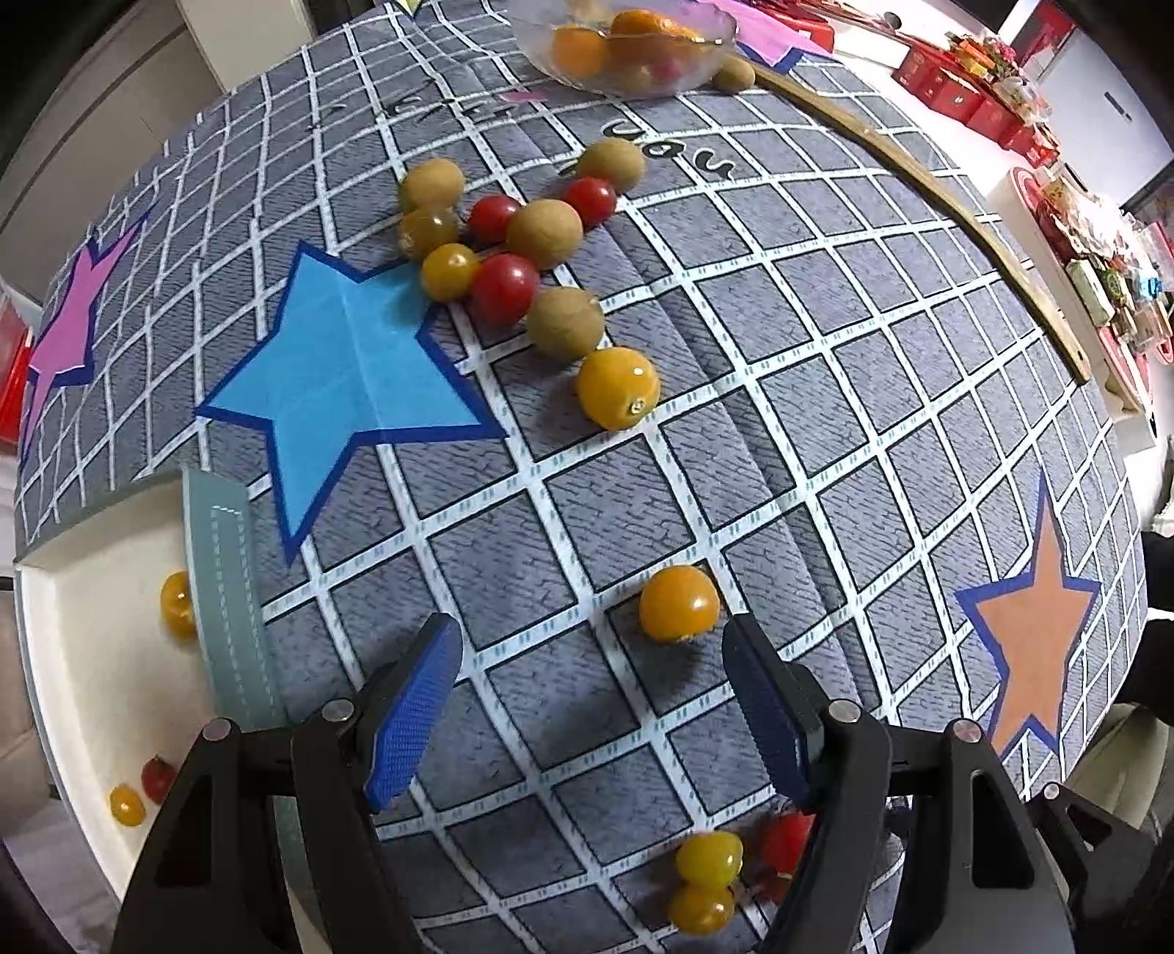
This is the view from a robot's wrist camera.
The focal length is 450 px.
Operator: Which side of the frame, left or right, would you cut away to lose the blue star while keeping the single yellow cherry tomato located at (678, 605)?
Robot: left
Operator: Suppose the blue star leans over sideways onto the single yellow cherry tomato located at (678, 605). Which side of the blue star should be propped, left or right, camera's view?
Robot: right
